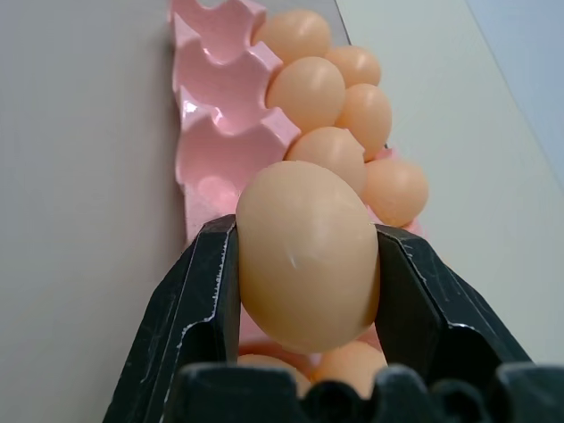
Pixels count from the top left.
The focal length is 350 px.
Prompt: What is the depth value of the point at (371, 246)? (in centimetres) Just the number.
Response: 8.4

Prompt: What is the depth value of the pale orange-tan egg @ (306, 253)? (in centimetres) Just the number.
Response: 7.9

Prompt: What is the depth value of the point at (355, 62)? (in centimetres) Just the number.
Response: 20.8

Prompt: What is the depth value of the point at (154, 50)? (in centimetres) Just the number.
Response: 20.1

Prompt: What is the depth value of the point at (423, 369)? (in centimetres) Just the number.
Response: 6.6

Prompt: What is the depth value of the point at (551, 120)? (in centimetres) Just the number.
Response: 49.9

